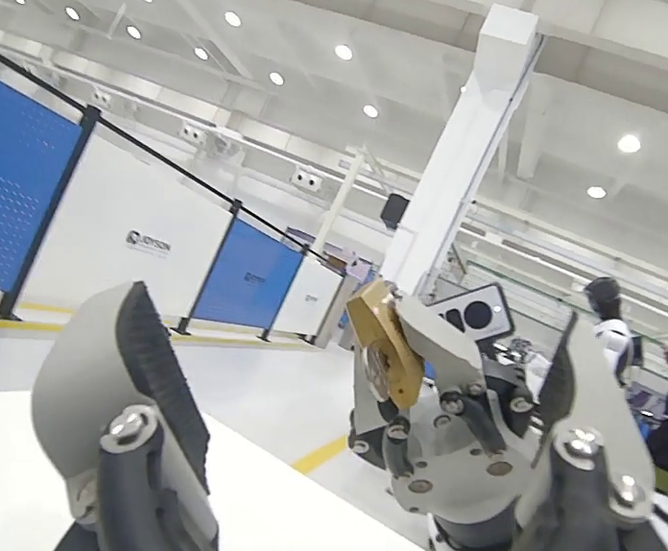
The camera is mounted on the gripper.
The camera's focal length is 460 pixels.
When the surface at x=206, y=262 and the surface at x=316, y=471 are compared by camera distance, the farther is the surface at x=206, y=262.
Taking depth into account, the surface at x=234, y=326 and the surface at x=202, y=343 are 4 ft apart.
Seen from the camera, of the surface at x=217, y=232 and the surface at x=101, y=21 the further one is the surface at x=101, y=21.
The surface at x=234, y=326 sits 15 ft from the camera.
